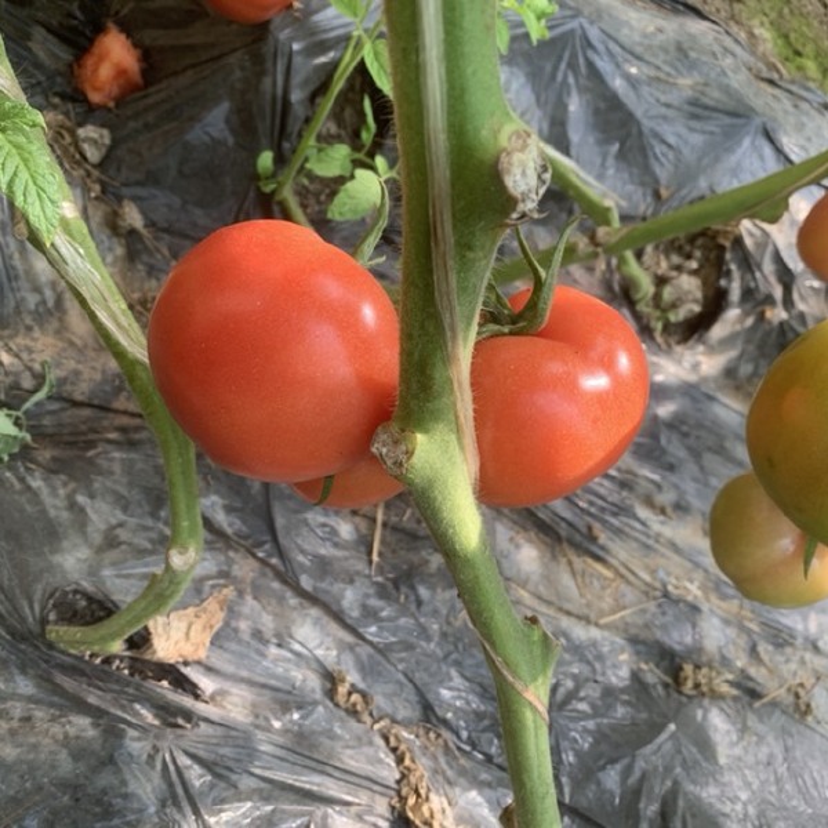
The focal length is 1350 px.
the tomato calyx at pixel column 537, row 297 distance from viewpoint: 42cm.
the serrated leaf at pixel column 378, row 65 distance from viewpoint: 54cm.
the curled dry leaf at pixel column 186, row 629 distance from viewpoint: 55cm.
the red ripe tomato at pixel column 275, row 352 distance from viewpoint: 39cm.
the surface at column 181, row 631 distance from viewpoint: 55cm.
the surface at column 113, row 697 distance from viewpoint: 52cm.
